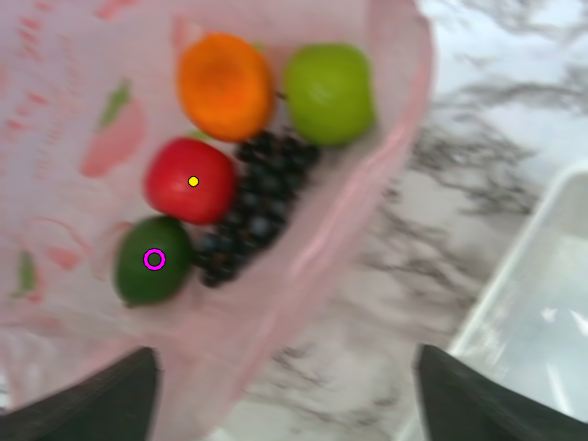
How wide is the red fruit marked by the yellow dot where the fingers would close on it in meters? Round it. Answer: Somewhere near 0.07 m.
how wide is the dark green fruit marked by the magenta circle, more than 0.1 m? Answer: no
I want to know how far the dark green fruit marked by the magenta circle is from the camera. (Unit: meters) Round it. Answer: I'd say 0.39 m.
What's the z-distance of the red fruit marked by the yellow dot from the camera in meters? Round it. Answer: The depth is 0.37 m.
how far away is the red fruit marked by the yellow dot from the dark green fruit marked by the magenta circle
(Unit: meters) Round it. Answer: About 0.07 m, straight-line.
